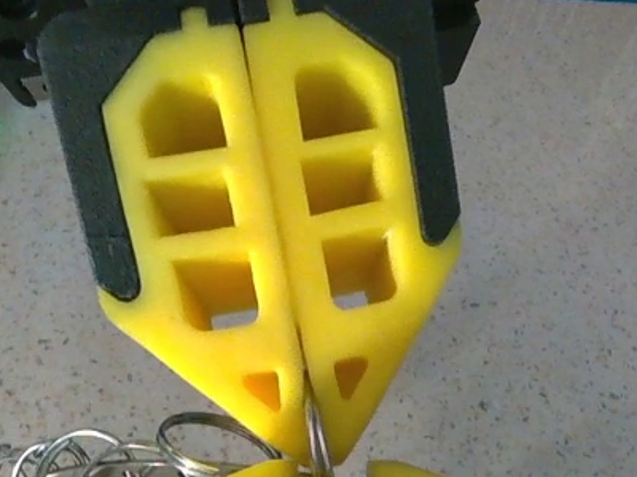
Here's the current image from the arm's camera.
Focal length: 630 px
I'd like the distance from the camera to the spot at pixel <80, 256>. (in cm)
34.0 cm
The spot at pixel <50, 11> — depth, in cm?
10.0 cm
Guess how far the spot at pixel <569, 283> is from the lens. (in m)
0.372 m
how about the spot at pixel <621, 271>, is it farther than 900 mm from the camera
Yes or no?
no
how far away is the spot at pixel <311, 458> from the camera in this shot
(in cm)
8.7 cm
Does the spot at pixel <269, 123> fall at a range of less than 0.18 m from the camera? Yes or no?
yes
